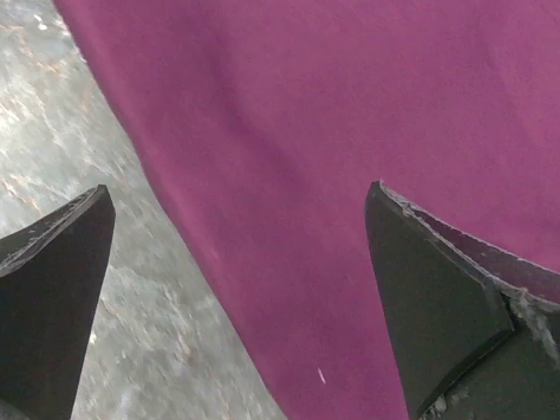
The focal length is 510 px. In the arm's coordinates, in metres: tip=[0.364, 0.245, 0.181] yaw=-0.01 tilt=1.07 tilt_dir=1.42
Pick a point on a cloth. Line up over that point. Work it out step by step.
Cloth: pixel (327, 13)
Spot straight below the gripper: (192, 207)
Error right in the image ≈ 0.079 m
Error up in the image ≈ 0.110 m
Image right, in the arm's axes = (cos(yaw), sin(yaw)) = (cos(-0.01), sin(-0.01)) = (1.000, -0.010)
Image up, in the arm's axes = (-sin(yaw), cos(yaw)) = (0.010, 1.000)
Move = error right × image right + error up × image up = 0.079 × (1.000, -0.010) + 0.110 × (0.010, 1.000) = (0.080, 0.109) m
Goal = tip + move = (0.364, 0.245) + (0.080, 0.109) = (0.444, 0.354) m
Length of the move = √(0.080² + 0.109²) = 0.135 m
Lined up before moving (within 0.02 m)? 0.135 ≥ 0.02, so no
